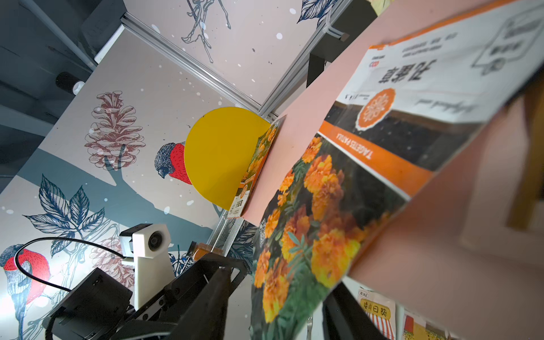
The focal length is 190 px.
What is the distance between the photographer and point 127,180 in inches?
24.73

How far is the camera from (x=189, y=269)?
259mm

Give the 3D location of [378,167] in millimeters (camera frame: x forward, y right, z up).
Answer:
(83, 46, 0)

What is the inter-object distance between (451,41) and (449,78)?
0.02m

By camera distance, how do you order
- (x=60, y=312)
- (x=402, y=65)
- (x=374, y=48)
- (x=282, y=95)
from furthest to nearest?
1. (x=282, y=95)
2. (x=60, y=312)
3. (x=374, y=48)
4. (x=402, y=65)

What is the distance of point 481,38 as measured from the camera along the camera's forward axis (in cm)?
6.8

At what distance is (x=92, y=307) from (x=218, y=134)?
0.29 m

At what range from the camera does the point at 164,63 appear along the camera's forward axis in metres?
0.67

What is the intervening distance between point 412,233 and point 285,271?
6.4 cm

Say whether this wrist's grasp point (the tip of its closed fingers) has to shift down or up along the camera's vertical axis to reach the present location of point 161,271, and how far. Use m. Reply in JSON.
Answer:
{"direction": "down", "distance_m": 0.071}

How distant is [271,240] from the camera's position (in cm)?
13.5

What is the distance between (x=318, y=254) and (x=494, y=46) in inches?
3.69

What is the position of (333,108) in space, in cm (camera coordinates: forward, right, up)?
(15.3, 4.9, 4.4)

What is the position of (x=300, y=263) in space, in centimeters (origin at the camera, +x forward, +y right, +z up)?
(9.5, 1.4, -4.5)

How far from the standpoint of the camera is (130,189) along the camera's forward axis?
0.63 meters

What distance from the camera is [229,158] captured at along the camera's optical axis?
0.39 m

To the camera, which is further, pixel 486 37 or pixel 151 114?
pixel 151 114

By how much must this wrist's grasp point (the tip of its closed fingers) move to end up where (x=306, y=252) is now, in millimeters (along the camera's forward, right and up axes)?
(1, 16, 11)

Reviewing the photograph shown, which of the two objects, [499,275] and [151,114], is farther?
[151,114]

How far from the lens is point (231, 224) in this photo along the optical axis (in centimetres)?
66.3

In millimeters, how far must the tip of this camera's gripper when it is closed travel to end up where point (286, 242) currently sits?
23

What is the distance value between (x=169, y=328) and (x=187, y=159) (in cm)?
33.3

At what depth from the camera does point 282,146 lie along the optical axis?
258 millimetres

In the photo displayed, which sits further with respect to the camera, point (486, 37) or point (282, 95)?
point (282, 95)

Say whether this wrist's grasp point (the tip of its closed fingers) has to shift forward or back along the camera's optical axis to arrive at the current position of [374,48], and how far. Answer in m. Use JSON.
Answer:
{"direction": "forward", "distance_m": 0.044}

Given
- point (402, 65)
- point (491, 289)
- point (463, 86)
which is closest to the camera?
point (491, 289)

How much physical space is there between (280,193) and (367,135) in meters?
0.09
